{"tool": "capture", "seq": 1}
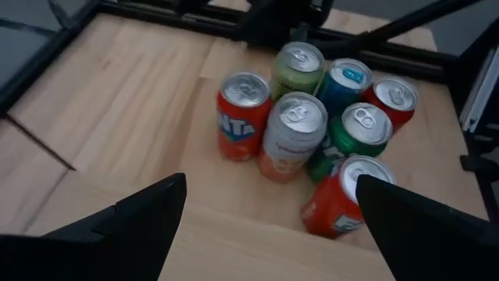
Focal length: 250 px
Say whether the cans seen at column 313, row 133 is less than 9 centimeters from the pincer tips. Nope.
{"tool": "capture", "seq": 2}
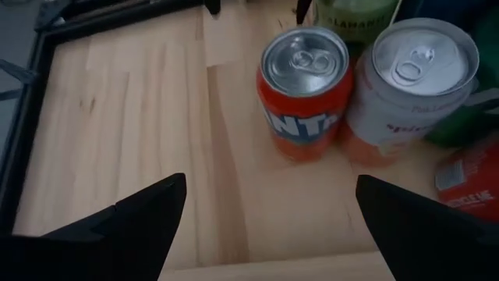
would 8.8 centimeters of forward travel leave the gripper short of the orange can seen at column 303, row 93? Nope.
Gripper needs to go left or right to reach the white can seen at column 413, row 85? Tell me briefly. From what I can see, right.
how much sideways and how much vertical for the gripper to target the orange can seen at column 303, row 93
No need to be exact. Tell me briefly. 2 centimeters right and 3 centimeters up.
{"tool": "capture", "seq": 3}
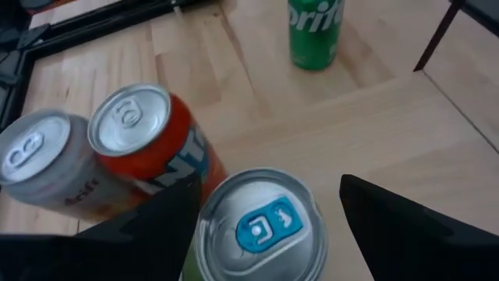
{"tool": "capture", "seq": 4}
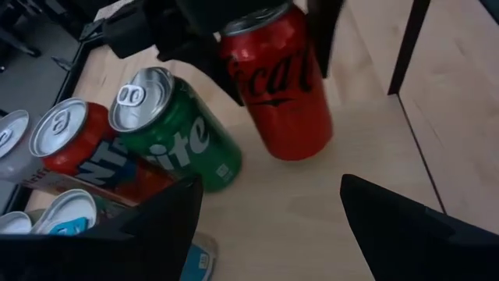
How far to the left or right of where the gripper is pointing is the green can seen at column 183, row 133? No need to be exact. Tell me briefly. From here, 6 centimeters left.
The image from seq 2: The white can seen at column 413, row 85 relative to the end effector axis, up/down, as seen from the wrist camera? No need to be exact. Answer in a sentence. The white can seen at column 413, row 85 is 4 centimeters up.
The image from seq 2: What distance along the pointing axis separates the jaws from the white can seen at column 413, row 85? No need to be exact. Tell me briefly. 5 centimeters.
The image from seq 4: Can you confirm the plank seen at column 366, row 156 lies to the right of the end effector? Yep.
